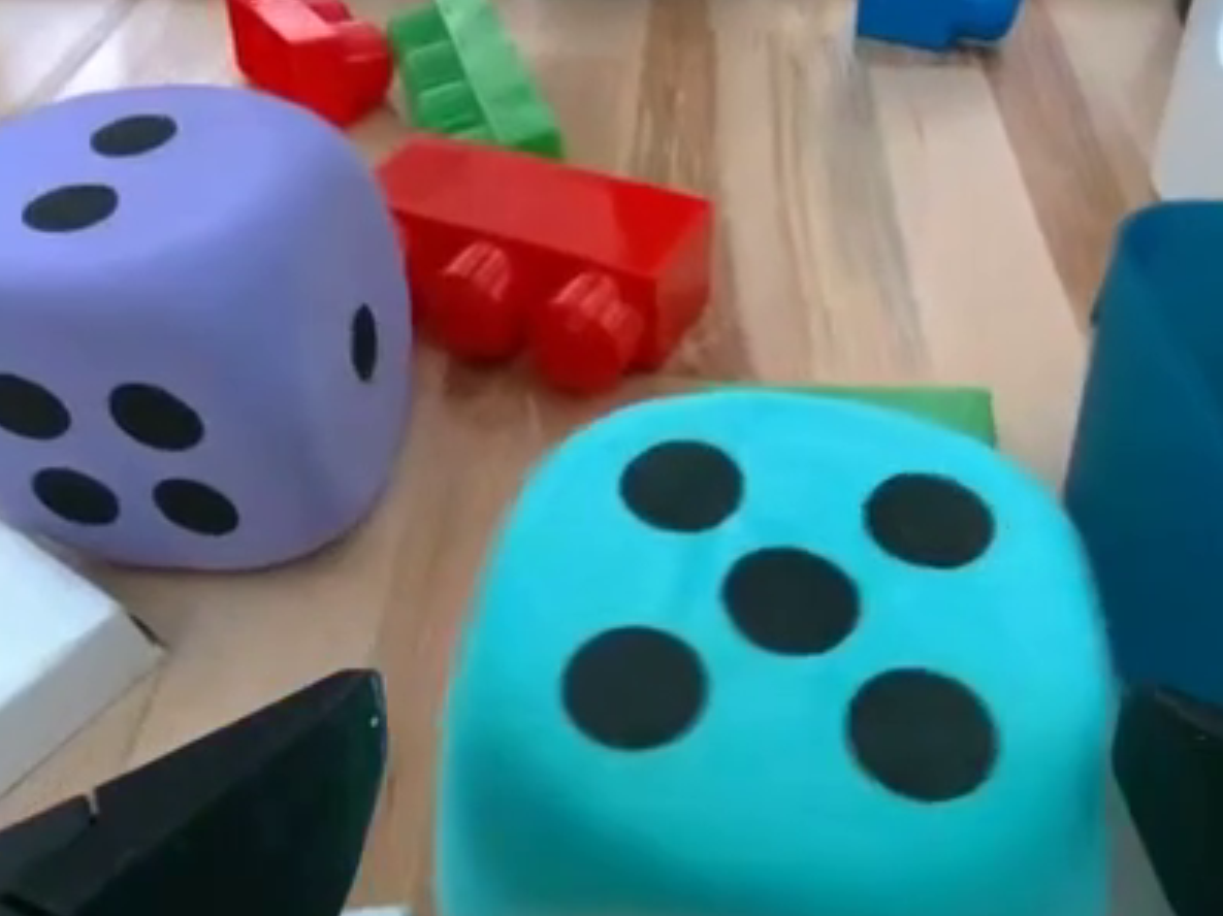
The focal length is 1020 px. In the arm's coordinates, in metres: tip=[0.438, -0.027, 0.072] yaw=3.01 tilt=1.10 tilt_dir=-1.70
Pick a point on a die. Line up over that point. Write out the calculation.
Die: at (772, 713)
Going straight down, the gripper lands at: (760, 746)
Gap right in the picture ≈ 0.001 m
Gap up in the picture ≈ 0.004 m
Picture right, in the arm's axes = (cos(yaw), sin(yaw)) = (cos(3.01), sin(3.01)) = (-0.991, 0.131)
Picture up, in the arm's axes = (-sin(yaw), cos(yaw)) = (-0.131, -0.991)
Move = gap right × picture right + gap up × picture up = 0.001 × (-0.991, 0.131) + 0.004 × (-0.131, -0.991) = (-0.002, -0.004) m
New position = tip + move = (0.438, -0.027) + (-0.002, -0.004) = (0.436, -0.031) m
Distance to move = √((-0.002)² + (-0.004)²) = 0.004 m
Lined up before the move (within 0.02 m)? 0.004 < 0.02, so yes
